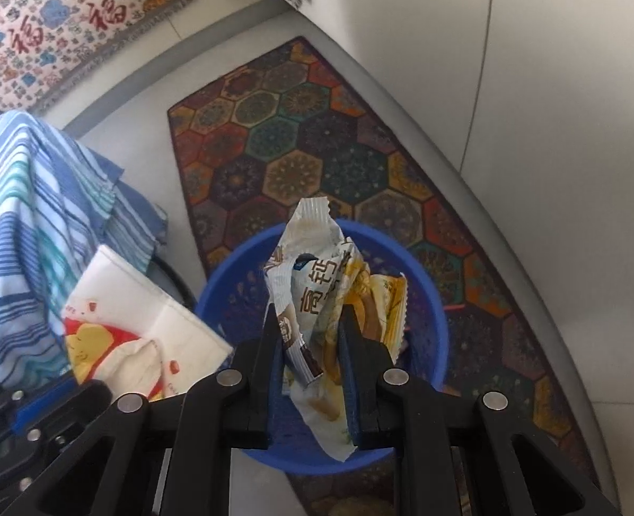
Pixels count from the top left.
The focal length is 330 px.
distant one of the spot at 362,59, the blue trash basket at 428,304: the spot at 362,59
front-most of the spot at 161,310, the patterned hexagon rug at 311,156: the spot at 161,310
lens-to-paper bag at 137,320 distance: 157 millimetres
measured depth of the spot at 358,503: 413 millimetres
